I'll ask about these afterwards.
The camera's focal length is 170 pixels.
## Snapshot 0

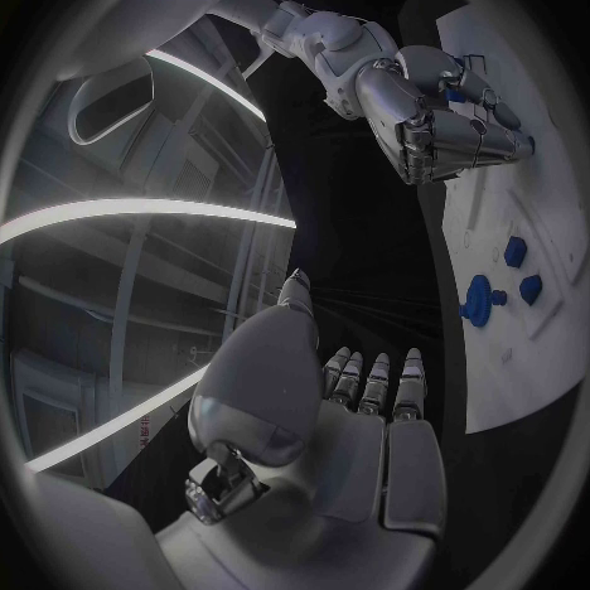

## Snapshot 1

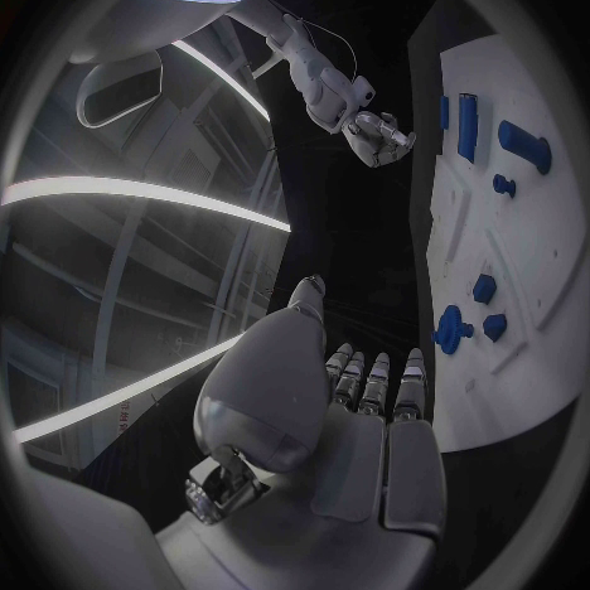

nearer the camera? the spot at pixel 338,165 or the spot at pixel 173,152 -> That's the spot at pixel 338,165.
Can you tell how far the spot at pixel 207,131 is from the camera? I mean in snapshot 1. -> Maybe 1.98 m.
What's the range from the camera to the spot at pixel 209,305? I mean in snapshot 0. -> 2.32 m from the camera.
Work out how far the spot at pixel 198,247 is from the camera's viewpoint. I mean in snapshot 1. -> The depth is 2.12 m.
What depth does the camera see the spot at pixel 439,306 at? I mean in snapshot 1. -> Close to 0.25 m.
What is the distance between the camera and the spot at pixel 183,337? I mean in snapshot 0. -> Depth: 2.05 m.
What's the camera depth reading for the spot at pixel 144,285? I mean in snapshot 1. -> The camera is 1.63 m from the spot at pixel 144,285.
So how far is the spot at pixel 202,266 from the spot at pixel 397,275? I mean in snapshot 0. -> ~2.29 m
